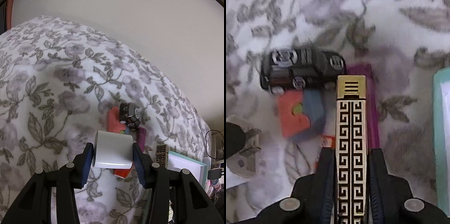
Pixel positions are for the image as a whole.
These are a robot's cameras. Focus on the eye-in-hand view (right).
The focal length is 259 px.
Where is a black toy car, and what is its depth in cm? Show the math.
Location: (301, 65)
Edge pixels: (259, 73), (345, 63)
Size in pixels = sqrt((345 - 259)**2 + (73 - 63)**2) = 87 px
Physical size ~ 7.1 cm
Distance = focal length * physical size / size in pixels = 259 * 7.1 / 87 = 21.1 cm
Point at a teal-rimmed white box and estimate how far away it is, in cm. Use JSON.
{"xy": [440, 128], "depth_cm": 14.1}
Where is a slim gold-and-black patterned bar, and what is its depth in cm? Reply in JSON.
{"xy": [352, 153], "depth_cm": 11.7}
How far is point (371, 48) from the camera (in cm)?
22.0
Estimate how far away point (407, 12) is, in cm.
21.9
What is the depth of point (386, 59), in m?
0.209
